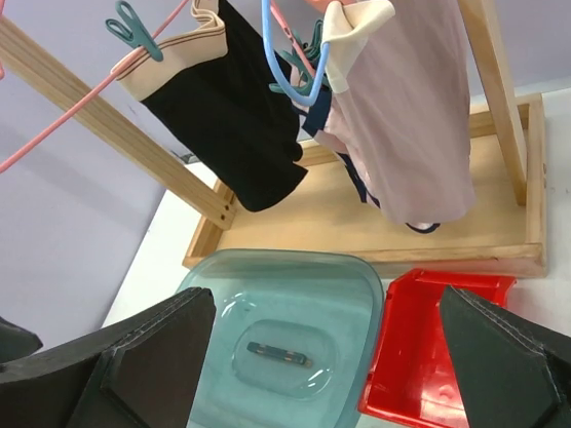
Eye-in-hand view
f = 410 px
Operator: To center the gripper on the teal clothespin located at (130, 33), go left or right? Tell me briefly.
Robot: Relative to the gripper, the teal clothespin located at (130, 33) is on the left.
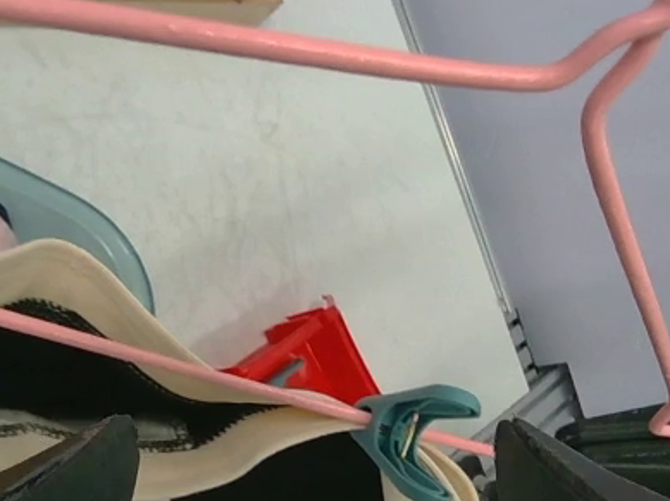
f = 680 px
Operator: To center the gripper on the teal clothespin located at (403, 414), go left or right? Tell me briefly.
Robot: Relative to the gripper, the teal clothespin located at (403, 414) is on the right.
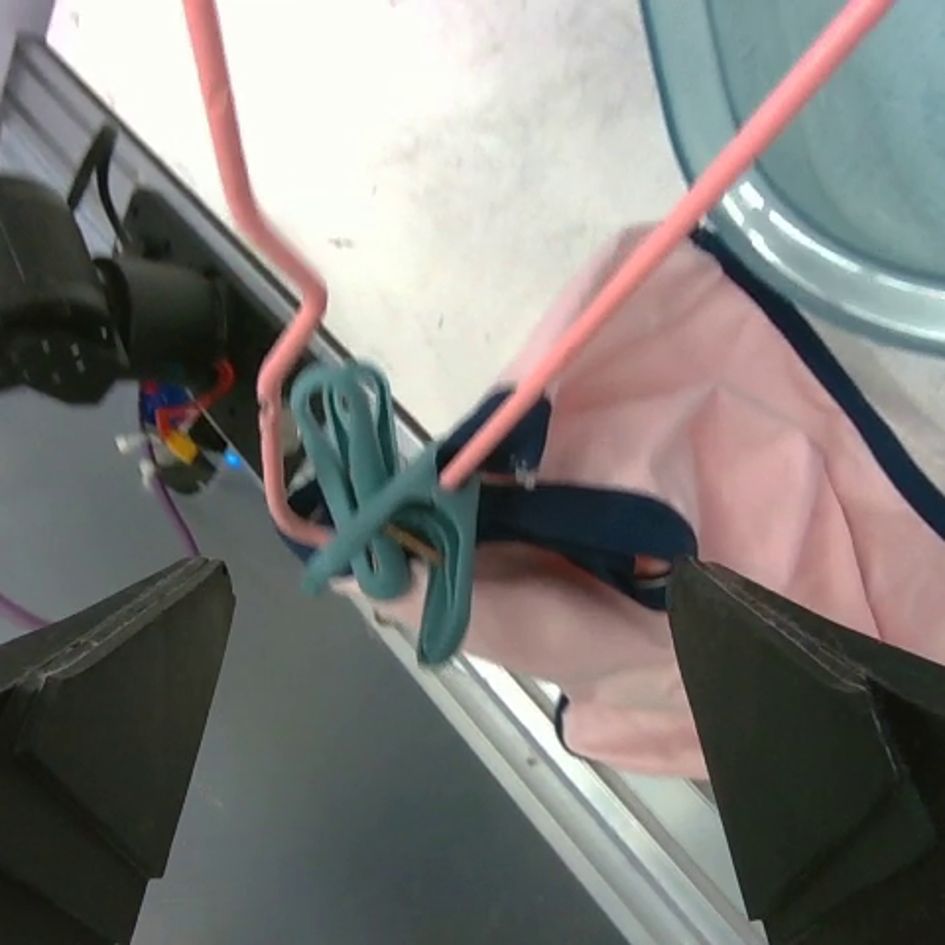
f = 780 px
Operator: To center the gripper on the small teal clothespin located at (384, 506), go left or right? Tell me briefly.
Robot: Relative to the gripper, the small teal clothespin located at (384, 506) is on the left.
